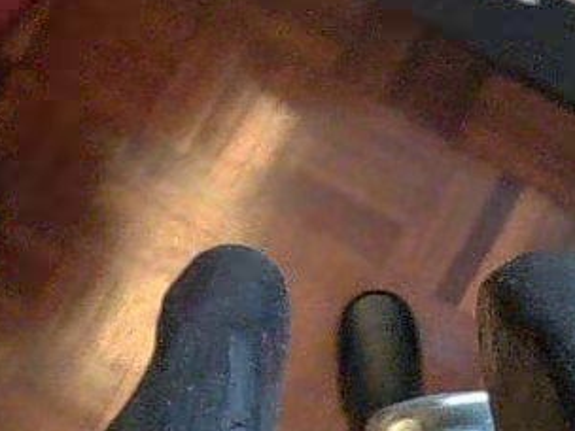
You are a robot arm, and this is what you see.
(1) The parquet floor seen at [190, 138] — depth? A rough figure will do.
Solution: 67 centimetres.
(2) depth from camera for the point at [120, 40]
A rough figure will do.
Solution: 68 centimetres.
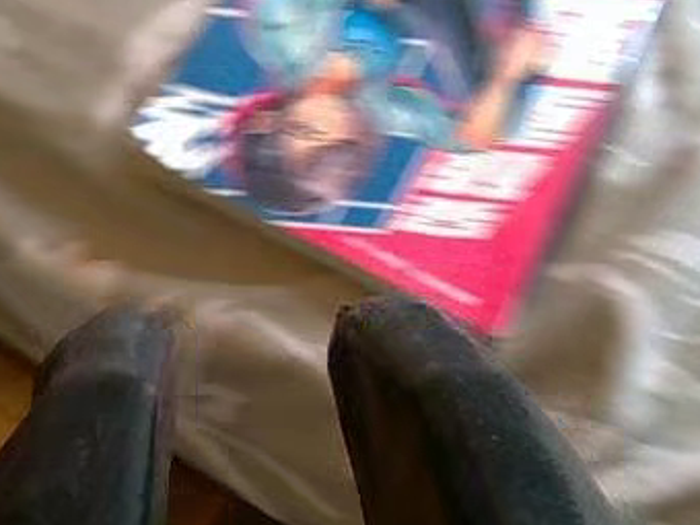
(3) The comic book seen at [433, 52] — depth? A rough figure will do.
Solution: 32 centimetres.
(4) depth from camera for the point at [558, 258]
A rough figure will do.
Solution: 31 centimetres.
